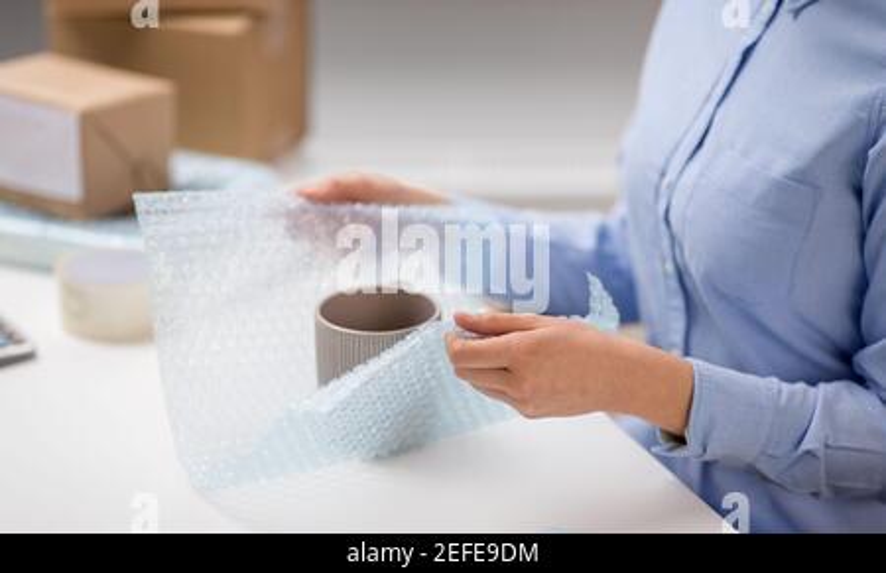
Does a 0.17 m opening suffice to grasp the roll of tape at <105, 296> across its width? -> Yes
